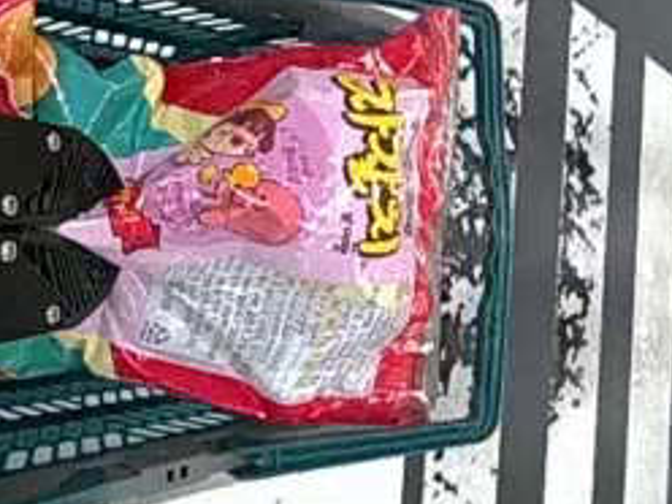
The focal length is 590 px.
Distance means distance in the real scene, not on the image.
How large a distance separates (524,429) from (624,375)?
0.850 meters

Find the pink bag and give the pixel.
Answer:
(277, 191)

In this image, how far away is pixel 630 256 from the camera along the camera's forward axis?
2.734 metres

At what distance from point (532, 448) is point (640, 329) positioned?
1023mm

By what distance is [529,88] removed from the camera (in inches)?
83.09

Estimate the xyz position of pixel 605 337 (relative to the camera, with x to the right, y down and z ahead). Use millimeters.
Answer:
(1151, 364, 2583)

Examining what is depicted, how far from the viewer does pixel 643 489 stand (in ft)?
9.566

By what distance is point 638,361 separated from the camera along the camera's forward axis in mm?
2827

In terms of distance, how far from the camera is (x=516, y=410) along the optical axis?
2.112m

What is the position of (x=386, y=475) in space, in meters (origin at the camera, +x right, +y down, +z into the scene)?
(0.043, 0.194, 0.521)

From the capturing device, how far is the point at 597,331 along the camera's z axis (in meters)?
2.529

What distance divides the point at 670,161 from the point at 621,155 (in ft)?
1.946

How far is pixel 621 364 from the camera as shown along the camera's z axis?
2704 mm

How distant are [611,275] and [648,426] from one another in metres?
0.879

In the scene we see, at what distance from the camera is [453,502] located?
1.885 m
